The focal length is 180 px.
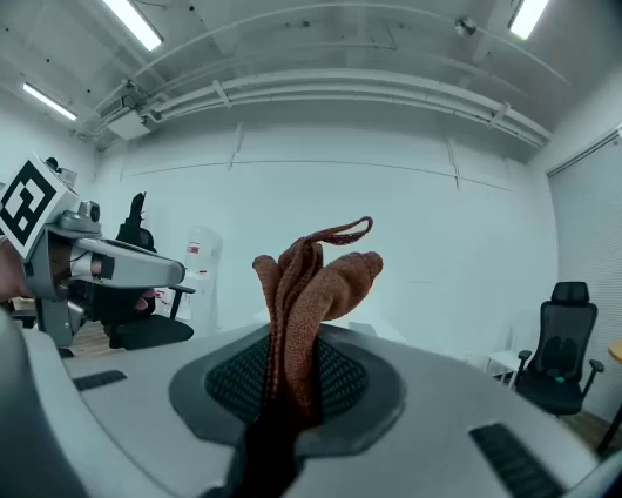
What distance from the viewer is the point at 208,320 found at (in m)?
1.623

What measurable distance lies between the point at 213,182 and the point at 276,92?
1.263 m

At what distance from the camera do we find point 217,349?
71mm

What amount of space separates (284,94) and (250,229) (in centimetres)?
150.4

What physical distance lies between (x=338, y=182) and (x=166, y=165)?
2.580 metres

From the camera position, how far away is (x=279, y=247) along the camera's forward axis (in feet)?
5.541

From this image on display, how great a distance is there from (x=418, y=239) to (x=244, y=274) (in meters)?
1.709

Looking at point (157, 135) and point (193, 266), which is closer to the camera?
point (193, 266)

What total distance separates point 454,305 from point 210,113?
13.099ft

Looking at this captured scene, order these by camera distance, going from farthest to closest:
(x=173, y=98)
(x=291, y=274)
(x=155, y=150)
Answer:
(x=155, y=150) > (x=173, y=98) > (x=291, y=274)

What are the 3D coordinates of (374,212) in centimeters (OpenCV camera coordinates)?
(61.1, -34.5, 162.4)

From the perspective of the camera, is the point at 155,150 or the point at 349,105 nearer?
the point at 349,105

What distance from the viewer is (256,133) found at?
1896 mm

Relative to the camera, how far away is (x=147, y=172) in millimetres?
2092

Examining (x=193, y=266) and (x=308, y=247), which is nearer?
(x=308, y=247)

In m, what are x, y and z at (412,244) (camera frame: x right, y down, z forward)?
(0.945, -0.029, 1.548)

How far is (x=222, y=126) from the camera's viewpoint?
1984mm

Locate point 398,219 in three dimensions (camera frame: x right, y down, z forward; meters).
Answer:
(0.832, -0.275, 1.590)

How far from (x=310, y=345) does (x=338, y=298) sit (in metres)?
0.029

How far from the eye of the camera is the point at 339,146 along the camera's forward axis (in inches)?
68.87

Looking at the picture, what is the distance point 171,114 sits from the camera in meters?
1.632

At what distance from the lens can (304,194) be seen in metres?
1.723

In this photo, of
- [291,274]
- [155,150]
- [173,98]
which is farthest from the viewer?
[155,150]
